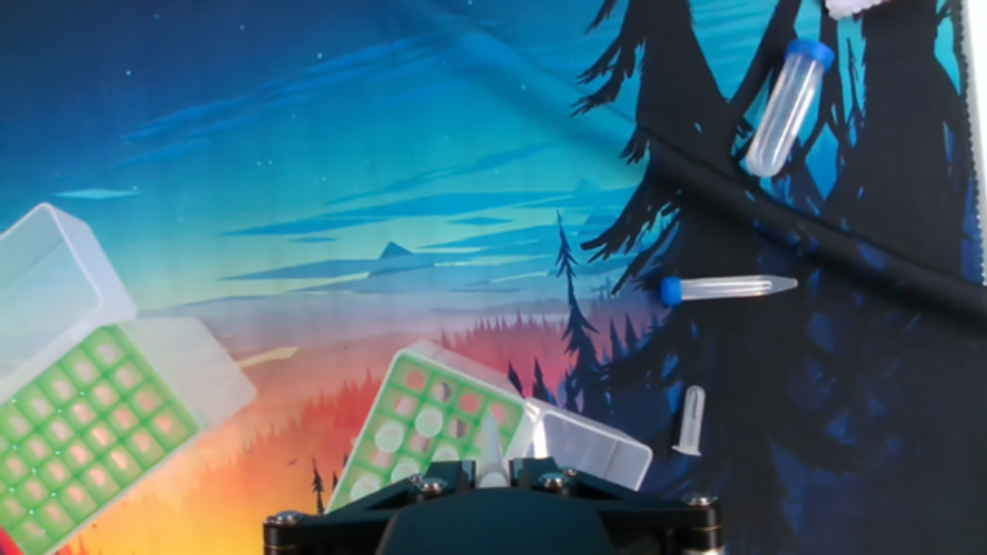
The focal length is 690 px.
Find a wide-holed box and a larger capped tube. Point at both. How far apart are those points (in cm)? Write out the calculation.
Wide-holed box: at (440, 432), depth ≈ 41.3 cm
Larger capped tube: at (784, 107), depth ≈ 54.0 cm
Gap across the image ≈ 34.0 cm
Depth gap = 54.0 − 41.3 = 12.7 cm
Distance = √(gap across the image² + depth gap²) = √(34.0² + 12.7²) = 36.3 cm
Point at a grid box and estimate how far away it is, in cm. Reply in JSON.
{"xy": [77, 432], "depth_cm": 41.1}
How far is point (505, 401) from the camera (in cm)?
42.1
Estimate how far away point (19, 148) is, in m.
0.537
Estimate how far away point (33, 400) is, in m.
0.409
